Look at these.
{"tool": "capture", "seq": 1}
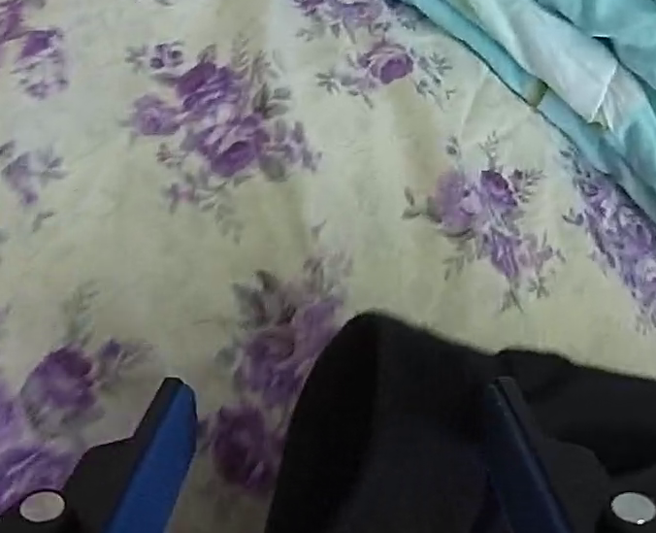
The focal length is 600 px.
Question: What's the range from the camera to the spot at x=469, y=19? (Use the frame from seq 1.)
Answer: approx. 8.2 inches

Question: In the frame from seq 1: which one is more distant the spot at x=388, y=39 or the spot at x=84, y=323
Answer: the spot at x=388, y=39

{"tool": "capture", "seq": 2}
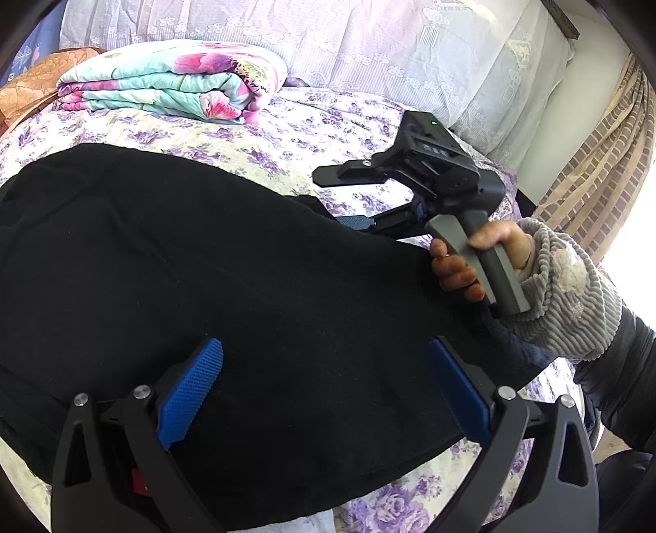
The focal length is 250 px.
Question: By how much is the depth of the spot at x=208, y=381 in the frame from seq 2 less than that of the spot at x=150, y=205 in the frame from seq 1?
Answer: 2.4 inches

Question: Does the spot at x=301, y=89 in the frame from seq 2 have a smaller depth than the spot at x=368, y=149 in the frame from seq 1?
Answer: no

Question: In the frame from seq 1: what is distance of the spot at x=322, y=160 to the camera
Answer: approx. 6.8 inches

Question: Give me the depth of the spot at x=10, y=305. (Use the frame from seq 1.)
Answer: approx. 5.0 inches

